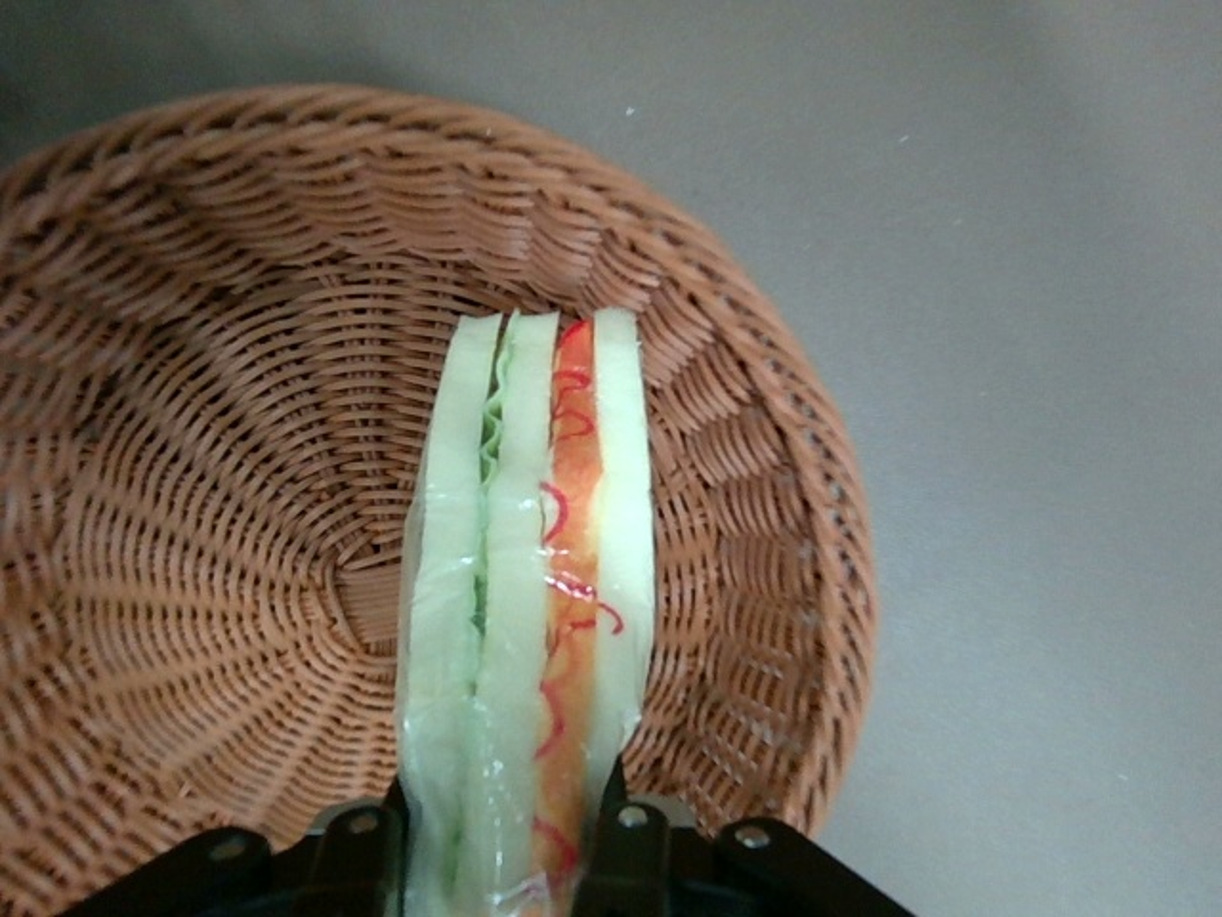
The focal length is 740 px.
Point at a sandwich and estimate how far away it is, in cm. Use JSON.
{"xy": [526, 575], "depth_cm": 13.3}
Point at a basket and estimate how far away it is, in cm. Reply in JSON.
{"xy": [212, 480], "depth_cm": 23.3}
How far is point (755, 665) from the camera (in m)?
0.246
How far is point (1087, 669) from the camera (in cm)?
28.8
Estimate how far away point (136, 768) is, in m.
0.234
